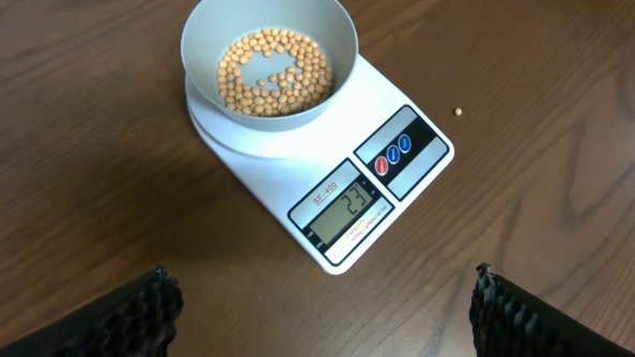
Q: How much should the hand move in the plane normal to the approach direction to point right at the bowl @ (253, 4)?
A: Left: 5.8 cm, up: 6.9 cm
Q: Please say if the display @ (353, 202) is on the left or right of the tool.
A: Right
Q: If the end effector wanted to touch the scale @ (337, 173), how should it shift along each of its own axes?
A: Right: 0.7 cm, down: 5.1 cm, forward: 17.5 cm
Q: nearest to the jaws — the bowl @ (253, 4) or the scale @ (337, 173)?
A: The scale
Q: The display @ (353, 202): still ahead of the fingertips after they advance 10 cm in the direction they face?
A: Yep
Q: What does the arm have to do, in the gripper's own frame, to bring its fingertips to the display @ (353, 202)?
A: Right: 2.0 cm, down: 7.0 cm, forward: 16.2 cm
